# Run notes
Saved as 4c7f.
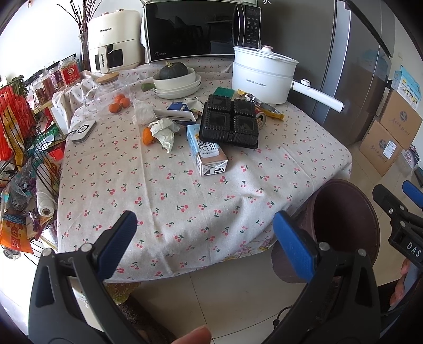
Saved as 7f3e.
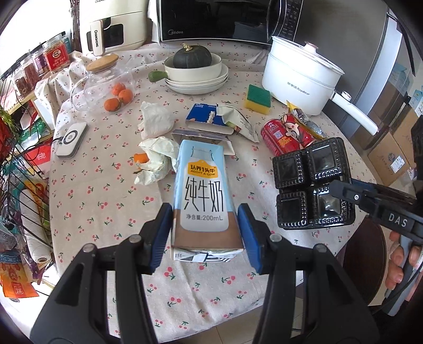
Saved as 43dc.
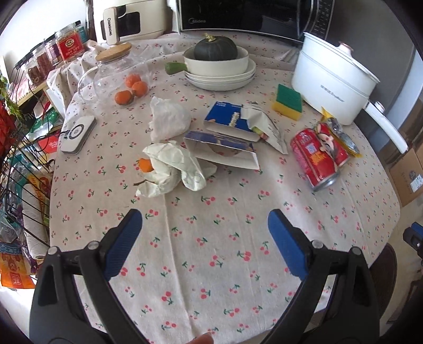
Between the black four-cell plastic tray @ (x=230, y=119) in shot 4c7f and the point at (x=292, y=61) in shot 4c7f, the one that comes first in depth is the black four-cell plastic tray @ (x=230, y=119) in shot 4c7f.
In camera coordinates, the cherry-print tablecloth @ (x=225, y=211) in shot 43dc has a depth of 7.9 inches.
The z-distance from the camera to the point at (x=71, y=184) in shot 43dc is 8.2 inches.
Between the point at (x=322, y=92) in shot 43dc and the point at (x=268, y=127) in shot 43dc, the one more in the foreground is the point at (x=268, y=127) in shot 43dc.
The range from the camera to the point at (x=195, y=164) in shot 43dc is 7.1 inches.
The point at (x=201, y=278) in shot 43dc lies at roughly 6.1 inches from the camera.
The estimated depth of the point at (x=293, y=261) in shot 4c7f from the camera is 2.8 inches.
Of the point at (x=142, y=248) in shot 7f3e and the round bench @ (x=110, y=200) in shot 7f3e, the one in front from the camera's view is the point at (x=142, y=248) in shot 7f3e.
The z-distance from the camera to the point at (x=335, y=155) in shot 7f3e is 5.6 inches.
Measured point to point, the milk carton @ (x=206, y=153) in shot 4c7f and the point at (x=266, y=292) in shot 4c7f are 18.9 inches apart.
